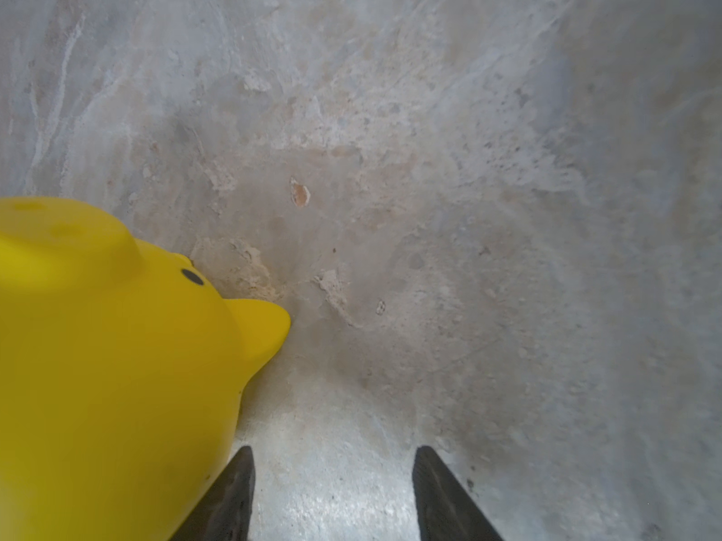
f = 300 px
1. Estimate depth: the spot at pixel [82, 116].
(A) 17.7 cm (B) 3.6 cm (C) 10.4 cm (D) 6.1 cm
(A)
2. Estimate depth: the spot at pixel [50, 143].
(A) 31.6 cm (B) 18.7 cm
(B)
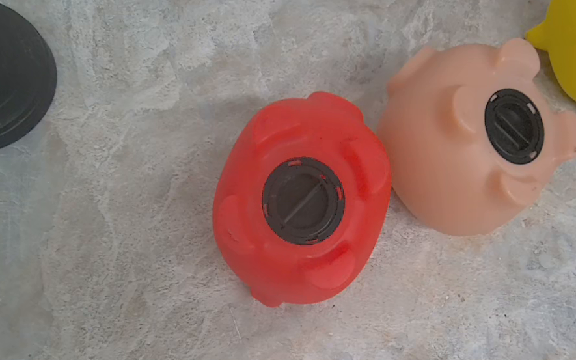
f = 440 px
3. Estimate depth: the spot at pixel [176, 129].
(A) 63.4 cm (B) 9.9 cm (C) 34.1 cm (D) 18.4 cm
(C)
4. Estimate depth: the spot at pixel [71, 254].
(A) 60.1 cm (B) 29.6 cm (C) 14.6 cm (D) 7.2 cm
(B)
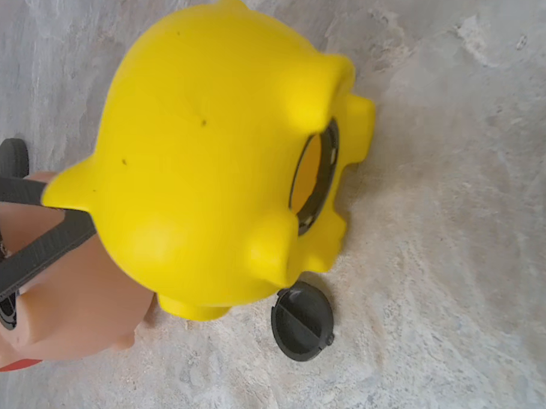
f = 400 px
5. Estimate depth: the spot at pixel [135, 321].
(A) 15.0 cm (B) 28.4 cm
(B)
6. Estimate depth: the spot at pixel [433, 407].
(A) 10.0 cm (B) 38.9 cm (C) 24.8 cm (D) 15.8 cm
(D)
